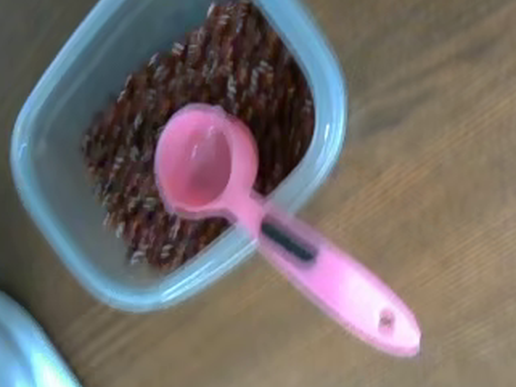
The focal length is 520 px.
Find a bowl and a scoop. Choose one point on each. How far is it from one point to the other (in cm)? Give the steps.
Bowl: at (151, 8), depth: about 22.6 cm
Scoop: at (204, 161), depth: about 23.2 cm
Gap in the image plane: about 6.9 cm
Depth gap = 23.2 - 22.6 = 0.6 cm
Total distance = sqrt(gap in the image plane^2 + depth gap^2) = sqrt(6.9^2 + 0.6^2) = 6.9 cm
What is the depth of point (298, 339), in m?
0.311
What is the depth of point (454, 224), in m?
0.267
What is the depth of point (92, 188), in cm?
27.4
